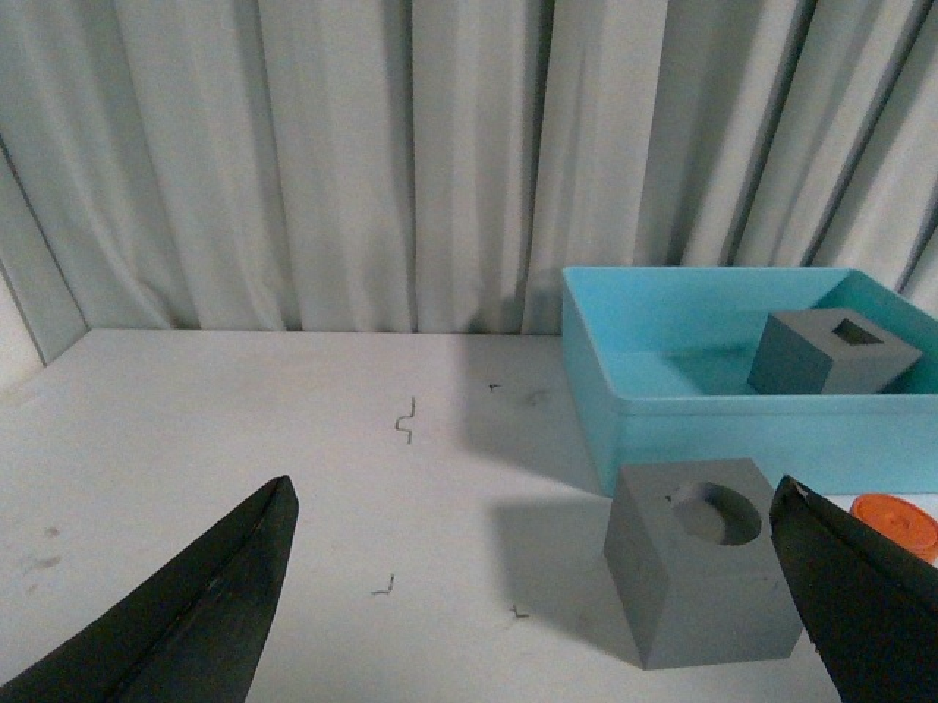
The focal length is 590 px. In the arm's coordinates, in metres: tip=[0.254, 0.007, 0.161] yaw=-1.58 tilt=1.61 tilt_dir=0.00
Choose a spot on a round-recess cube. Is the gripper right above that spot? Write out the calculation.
Round-recess cube: at (705, 579)
Going straight down, the gripper lands: below the picture
Gap right in the picture ≈ 0.119 m
Gap up in the picture ≈ 0.132 m
Picture right, in the arm's axes = (cos(yaw), sin(yaw)) = (cos(-1.58), sin(-1.58)) = (-0.009, -1.000)
Picture up, in the arm's axes = (-sin(yaw), cos(yaw)) = (1.000, -0.009)
Move = gap right · picture right + gap up · picture up = 0.119 · (-0.009, -1.000) + 0.132 · (1.000, -0.009) = (0.131, -0.120) m
New position = tip + move = (0.254, 0.007) + (0.131, -0.120) = (0.385, -0.113) m
Length of the move = √(0.131² + (-0.120)²) = 0.178 m
Lined up (within 0.02 m)? 0.178 ≥ 0.02, so no
